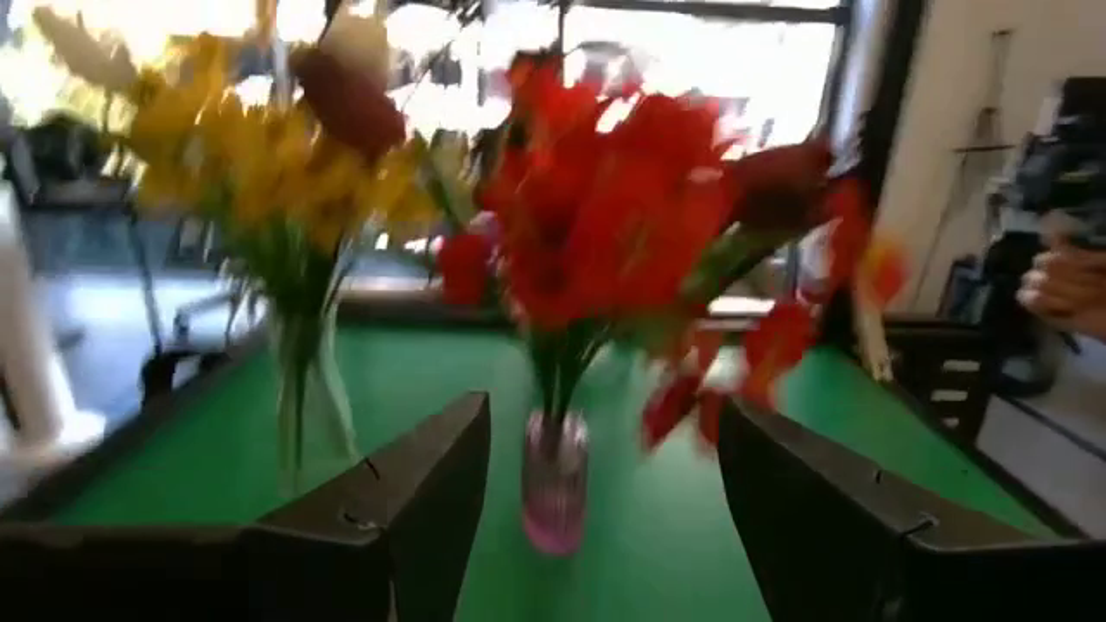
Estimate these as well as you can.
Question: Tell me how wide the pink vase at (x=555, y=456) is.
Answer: 4.4 cm or so.

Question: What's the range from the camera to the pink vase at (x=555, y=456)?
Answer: That's 36.5 cm.

